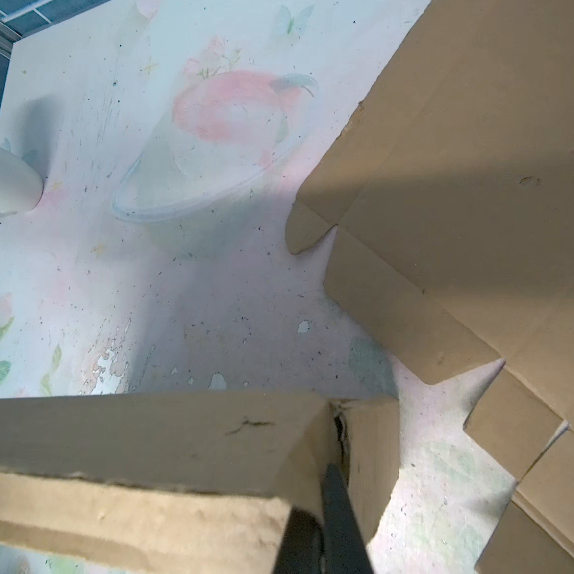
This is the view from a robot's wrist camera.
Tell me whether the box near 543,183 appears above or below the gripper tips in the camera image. Above
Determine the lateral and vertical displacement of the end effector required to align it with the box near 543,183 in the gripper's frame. Right by 16.1 centimeters, up by 4.8 centimeters
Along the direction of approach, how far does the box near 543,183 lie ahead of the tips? About 17.8 centimeters
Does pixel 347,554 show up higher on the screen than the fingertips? No
